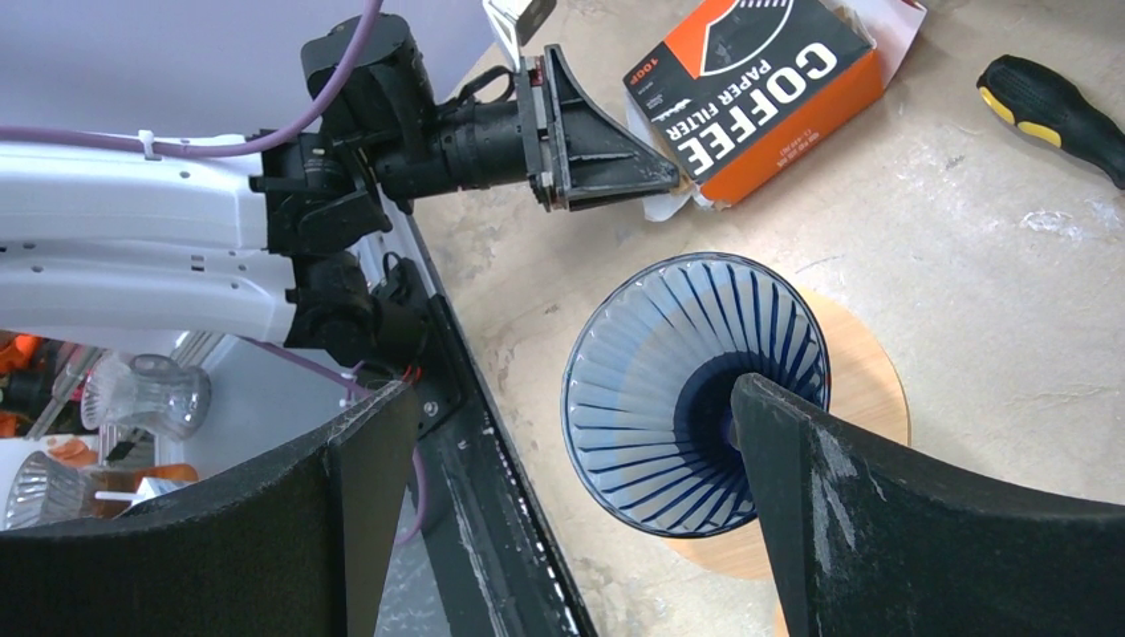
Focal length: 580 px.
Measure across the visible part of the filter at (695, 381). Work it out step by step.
Real size: about 9.5 cm
Opposite edges: (610, 511), (769, 270)
Apparent size = sqrt((769 - 610)^2 + (511 - 270)^2) = 289 px
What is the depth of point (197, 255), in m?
0.405
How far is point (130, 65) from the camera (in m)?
0.553
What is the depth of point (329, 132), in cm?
35.9
